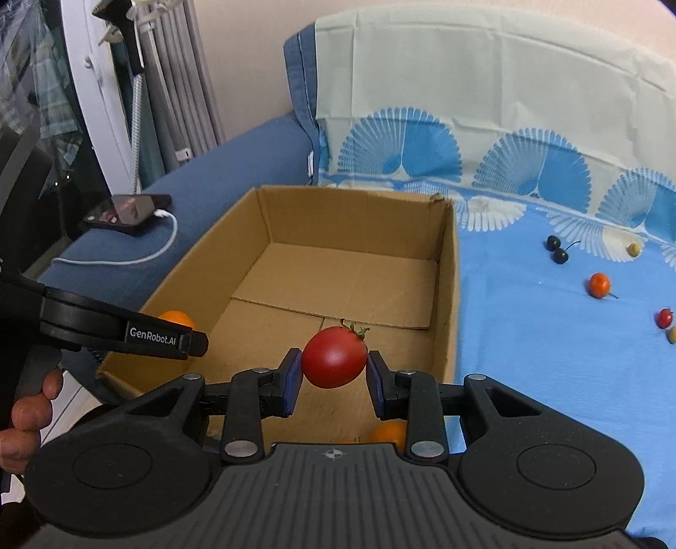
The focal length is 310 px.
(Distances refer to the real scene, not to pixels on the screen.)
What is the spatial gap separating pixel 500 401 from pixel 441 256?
337mm

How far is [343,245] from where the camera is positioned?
47.2 centimetres

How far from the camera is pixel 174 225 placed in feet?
1.099

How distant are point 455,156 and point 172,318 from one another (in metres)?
0.591

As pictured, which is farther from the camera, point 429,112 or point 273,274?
point 429,112

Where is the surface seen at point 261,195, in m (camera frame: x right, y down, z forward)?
(-0.109, -0.131, 0.451)

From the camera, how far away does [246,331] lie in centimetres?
38.0

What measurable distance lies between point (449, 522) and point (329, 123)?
2.353 ft

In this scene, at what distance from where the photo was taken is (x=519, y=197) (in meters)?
0.565

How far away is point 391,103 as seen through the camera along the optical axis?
574 millimetres

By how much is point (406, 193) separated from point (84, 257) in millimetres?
428

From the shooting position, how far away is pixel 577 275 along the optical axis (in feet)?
1.343

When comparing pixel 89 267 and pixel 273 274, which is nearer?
pixel 89 267

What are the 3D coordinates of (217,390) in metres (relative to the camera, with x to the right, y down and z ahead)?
(-0.037, 0.034, 0.092)

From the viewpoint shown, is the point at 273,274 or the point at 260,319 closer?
the point at 260,319

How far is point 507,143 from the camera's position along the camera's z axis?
52.1cm

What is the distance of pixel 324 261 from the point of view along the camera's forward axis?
461 millimetres

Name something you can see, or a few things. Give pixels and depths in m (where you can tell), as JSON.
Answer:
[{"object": "orange", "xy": [178, 319]}, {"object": "red tomato", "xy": [334, 357], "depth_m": 0.135}]
